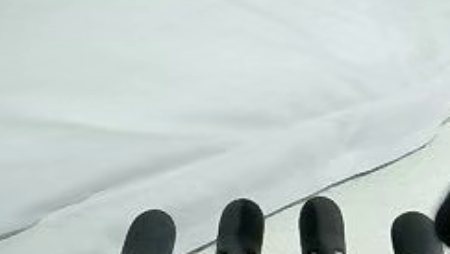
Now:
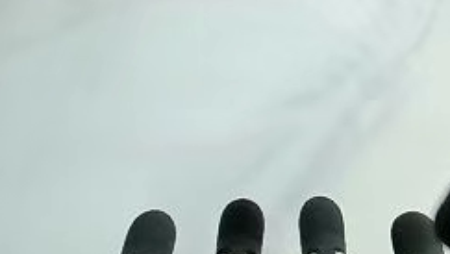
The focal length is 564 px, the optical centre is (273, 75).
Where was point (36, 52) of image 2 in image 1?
out of view
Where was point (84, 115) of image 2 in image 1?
out of view
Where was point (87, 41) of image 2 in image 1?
out of view
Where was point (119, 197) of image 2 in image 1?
out of view
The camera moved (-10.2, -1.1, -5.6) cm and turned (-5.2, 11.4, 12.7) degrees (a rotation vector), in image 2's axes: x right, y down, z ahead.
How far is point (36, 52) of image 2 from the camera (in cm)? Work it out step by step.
Match in image 1: out of view, so can't triangulate
Depth by eye ≈ 29.3 cm
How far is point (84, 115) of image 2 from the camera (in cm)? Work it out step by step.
Match in image 1: out of view, so can't triangulate
Depth by eye ≈ 27.4 cm
